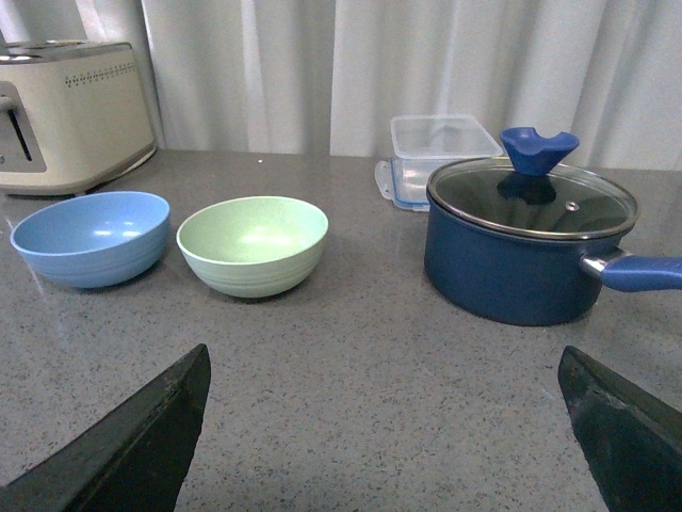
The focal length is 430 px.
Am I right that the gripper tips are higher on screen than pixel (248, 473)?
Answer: Yes.
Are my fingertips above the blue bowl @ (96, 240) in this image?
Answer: No.
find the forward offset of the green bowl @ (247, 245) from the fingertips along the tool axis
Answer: 30cm.
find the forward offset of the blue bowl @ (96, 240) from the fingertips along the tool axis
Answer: 31cm.
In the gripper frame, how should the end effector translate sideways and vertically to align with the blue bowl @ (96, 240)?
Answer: Left by 26cm; down by 13cm.
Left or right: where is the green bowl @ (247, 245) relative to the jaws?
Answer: Left.
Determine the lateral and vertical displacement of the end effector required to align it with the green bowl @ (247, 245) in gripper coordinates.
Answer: Left by 10cm; down by 13cm.
